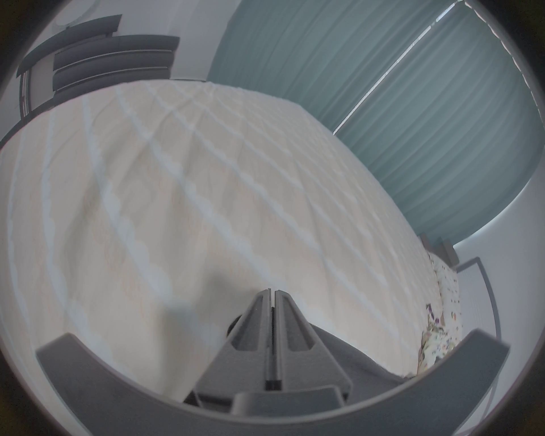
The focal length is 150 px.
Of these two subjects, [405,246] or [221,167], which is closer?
[221,167]

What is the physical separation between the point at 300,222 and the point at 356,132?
49.48 inches

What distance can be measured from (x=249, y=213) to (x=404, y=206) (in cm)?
156.2

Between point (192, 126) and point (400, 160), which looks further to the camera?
point (400, 160)

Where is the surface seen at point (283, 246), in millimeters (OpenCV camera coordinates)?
(14, 33, 168)

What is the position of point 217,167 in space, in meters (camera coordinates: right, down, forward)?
(-0.070, -0.066, 0.180)

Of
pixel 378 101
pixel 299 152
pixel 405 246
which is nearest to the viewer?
pixel 299 152

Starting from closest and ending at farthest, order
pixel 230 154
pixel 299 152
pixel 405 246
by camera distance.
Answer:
pixel 230 154, pixel 299 152, pixel 405 246

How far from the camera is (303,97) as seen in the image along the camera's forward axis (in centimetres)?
105.2

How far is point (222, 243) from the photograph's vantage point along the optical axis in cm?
13.3

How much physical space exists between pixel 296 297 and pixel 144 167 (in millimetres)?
217

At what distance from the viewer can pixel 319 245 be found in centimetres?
20.0

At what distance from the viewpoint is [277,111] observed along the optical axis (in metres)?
0.49

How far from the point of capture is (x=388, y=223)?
46.3cm

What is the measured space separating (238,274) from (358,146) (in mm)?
1368

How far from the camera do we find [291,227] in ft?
0.62

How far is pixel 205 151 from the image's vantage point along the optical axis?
18.4cm

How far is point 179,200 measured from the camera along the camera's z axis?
5.17 inches

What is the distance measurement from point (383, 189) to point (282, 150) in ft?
2.87

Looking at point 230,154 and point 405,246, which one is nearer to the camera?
point 230,154

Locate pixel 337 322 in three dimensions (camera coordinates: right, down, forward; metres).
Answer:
(0.081, 0.128, 0.148)

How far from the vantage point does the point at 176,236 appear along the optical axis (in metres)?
0.11

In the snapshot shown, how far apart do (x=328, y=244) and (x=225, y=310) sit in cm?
16.7
